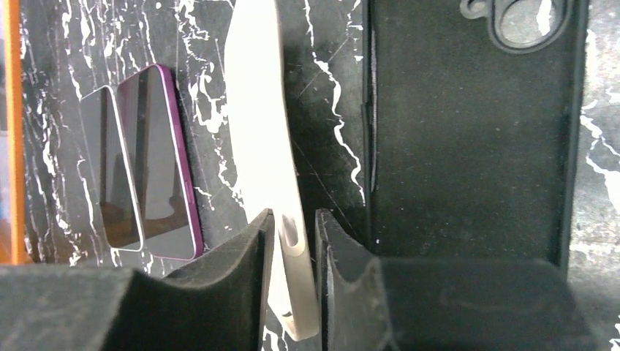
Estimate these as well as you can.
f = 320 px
Fingertips: closer than 0.22 meters to the black phone case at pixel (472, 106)? Return a boolean.

True

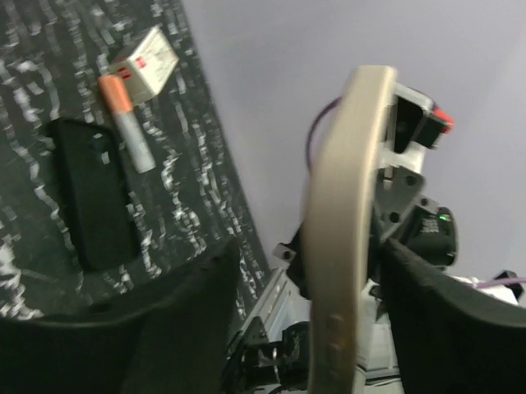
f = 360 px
Fingertips: closer than 0.25 meters to the small white box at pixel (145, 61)? Return a boolean.

False

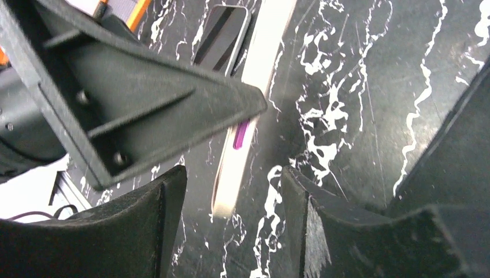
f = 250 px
Fingertips: closer than 0.41 meters to the phone at pixel (227, 24)? Return a boolean.

True

